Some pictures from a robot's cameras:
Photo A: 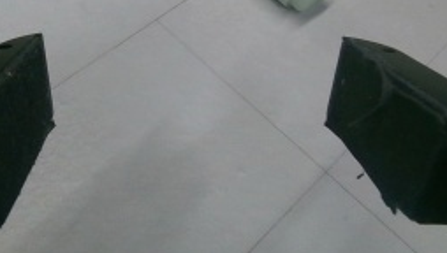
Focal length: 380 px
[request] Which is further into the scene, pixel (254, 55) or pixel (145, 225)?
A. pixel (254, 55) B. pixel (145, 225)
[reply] A. pixel (254, 55)
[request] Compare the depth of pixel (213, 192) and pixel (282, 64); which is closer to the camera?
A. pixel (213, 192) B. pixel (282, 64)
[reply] A. pixel (213, 192)
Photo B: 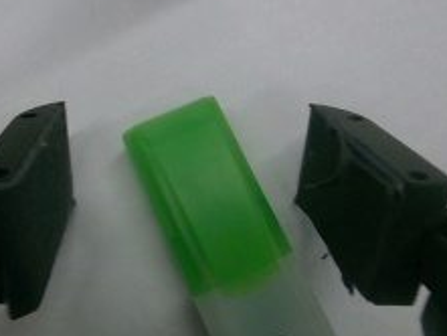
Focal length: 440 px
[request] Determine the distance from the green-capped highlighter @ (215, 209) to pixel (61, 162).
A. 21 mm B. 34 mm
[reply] B. 34 mm
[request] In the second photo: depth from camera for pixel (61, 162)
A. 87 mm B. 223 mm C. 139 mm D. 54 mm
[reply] A. 87 mm
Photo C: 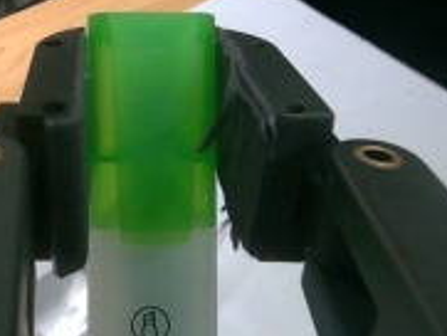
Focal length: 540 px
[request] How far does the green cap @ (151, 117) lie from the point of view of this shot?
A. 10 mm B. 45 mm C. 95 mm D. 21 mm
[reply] C. 95 mm
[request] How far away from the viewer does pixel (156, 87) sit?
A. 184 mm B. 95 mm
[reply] B. 95 mm
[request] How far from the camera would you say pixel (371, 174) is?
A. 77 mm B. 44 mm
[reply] A. 77 mm
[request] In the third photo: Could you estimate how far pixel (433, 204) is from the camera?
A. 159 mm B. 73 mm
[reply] B. 73 mm
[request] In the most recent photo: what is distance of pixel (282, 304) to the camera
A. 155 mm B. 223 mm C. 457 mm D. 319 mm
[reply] D. 319 mm
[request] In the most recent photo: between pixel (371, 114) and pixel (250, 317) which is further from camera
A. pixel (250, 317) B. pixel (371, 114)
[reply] B. pixel (371, 114)
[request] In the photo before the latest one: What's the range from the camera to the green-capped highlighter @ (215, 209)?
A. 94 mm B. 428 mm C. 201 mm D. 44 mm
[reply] A. 94 mm
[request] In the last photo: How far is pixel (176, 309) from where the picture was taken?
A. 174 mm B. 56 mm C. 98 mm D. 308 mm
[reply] C. 98 mm
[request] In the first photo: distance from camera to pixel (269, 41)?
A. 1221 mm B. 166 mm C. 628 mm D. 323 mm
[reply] B. 166 mm
